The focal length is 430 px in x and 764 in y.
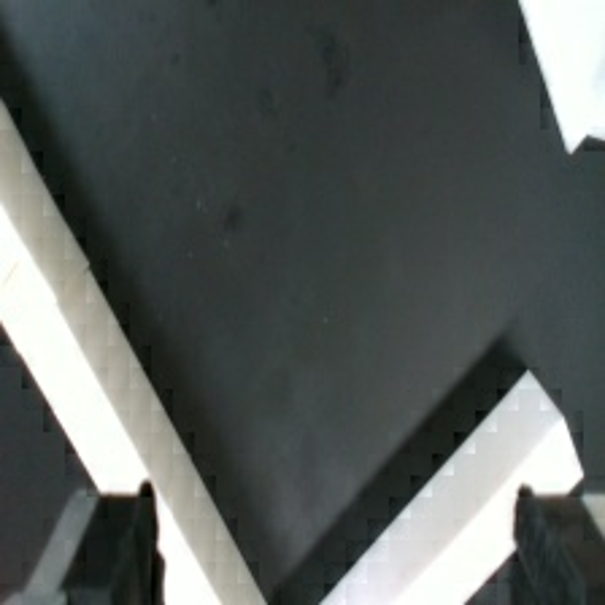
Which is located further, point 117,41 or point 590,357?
point 590,357

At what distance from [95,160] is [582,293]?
23.0 cm

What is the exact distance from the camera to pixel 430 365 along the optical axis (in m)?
0.212

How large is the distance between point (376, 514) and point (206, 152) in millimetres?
134

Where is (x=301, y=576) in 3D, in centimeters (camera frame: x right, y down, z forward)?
(-0.3, 8.4, 22.9)

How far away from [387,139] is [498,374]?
0.088 m

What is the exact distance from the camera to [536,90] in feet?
0.627

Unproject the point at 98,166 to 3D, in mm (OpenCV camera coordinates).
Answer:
(-92, -33, 190)

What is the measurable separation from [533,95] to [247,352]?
14.7cm

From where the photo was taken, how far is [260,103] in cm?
18.8

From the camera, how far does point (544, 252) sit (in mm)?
204

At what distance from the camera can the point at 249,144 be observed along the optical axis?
0.190 metres

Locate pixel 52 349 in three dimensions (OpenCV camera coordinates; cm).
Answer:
(-10.1, 1.2, 17.1)

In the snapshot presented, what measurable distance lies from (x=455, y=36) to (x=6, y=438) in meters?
0.236

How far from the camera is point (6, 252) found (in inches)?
6.41

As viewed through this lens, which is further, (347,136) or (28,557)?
(28,557)

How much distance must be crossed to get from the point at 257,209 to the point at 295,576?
11.4 cm

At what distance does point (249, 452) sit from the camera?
21.6cm

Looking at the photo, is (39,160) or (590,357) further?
(590,357)

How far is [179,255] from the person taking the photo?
19.8 centimetres

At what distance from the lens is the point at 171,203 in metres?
0.194
